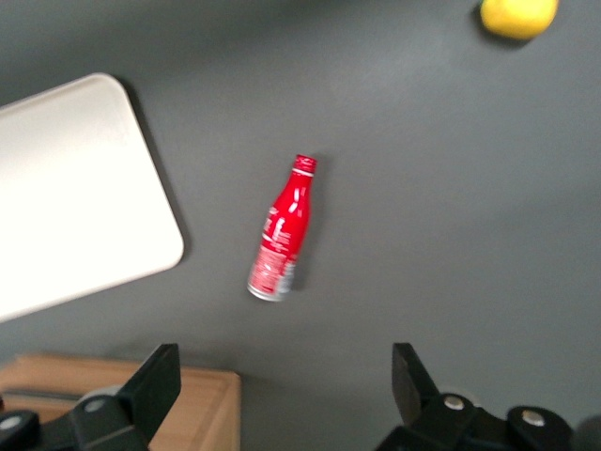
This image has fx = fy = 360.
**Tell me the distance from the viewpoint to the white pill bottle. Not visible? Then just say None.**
None

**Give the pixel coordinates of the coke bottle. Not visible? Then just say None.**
283,231

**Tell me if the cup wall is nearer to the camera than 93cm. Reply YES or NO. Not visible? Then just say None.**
None

